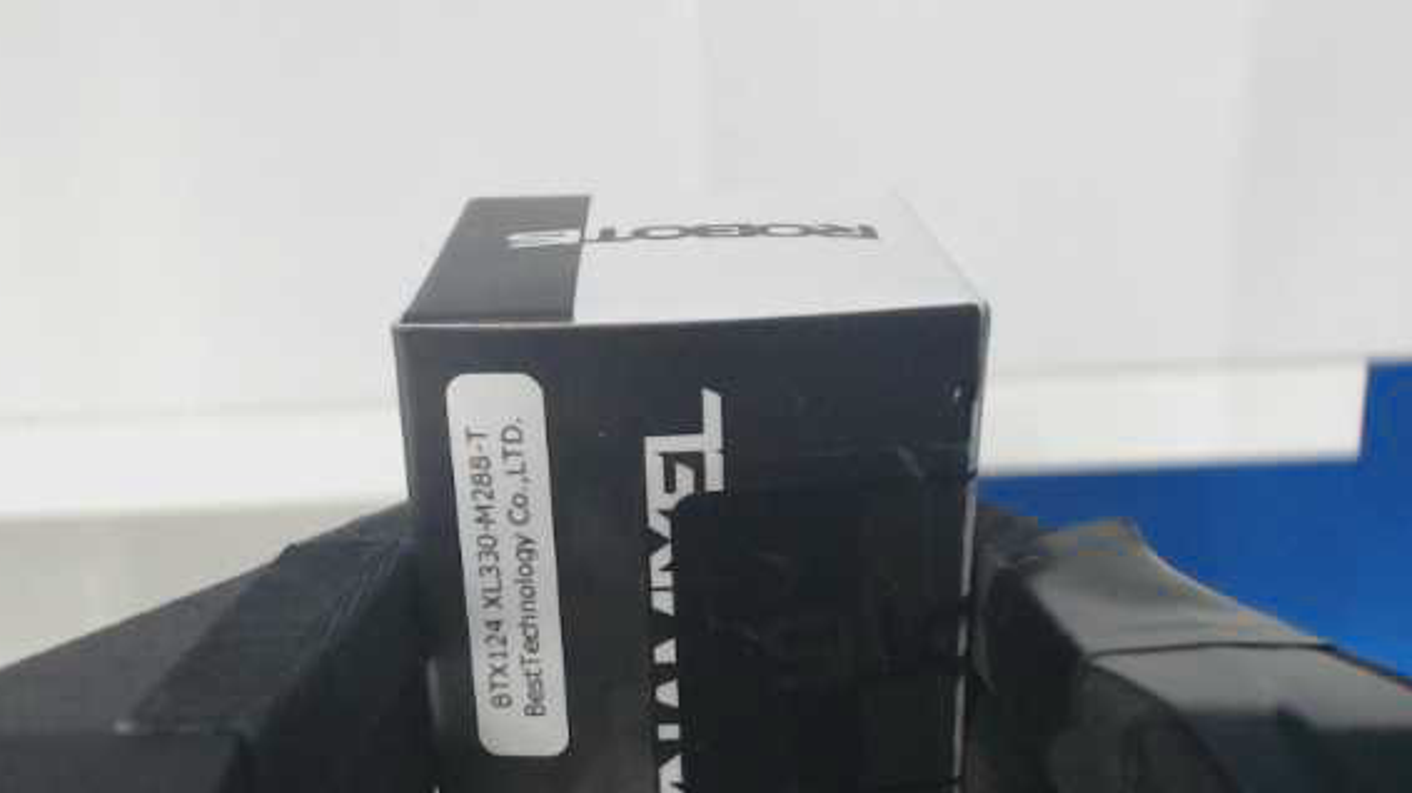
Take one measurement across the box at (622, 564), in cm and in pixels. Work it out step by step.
Physical size ≈ 4.4 cm
Edge pixels: (420, 567), (966, 561)
Size in pixels = √((966 − 420)² + (567 − 561)²) = 546 px
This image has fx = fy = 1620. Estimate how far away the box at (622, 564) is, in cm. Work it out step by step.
Distance = focal length × physical size / size in pixels = 1620 × 4.4 / 546 = 13.1 cm
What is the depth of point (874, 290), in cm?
12.7
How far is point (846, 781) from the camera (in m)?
0.14
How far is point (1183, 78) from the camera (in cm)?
24.1
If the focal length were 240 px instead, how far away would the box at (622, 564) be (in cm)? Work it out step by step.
Distance = focal length × physical size / size in pixels = 240 × 4.4 / 546 = 1.9 cm
